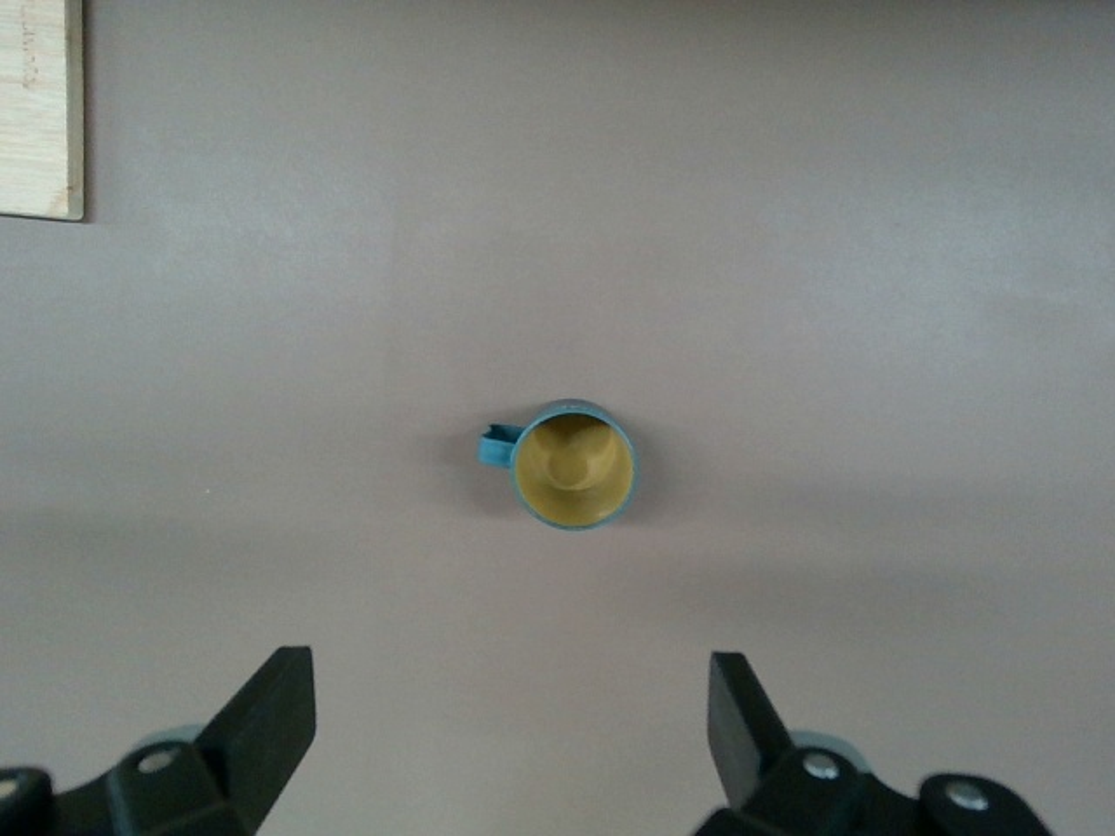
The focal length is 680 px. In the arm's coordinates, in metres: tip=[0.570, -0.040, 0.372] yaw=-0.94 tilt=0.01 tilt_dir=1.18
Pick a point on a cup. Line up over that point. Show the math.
Cup: pixel (575, 465)
Going straight down, the gripper lands at: (545, 445)
Gap right in the picture ≈ 0.023 m
Gap up in the picture ≈ -0.017 m
Picture right, in the arm's axes = (cos(yaw), sin(yaw)) = (cos(-0.94), sin(-0.94)) = (0.590, -0.808)
Picture up, in the arm's axes = (-sin(yaw), cos(yaw)) = (0.808, 0.590)
Move = gap right × picture right + gap up × picture up = 0.023 × (0.590, -0.808) + (-0.017) × (0.808, 0.590) = (0.000, -0.029) m
Goal = tip + move = (0.570, -0.040) + (0.000, -0.029) = (0.570, -0.069) m
Distance to move = √(0.000² + (-0.029)²) = 0.029 m
Lined up to begin with (within 0.02 m)? 0.029 ≥ 0.02, so no
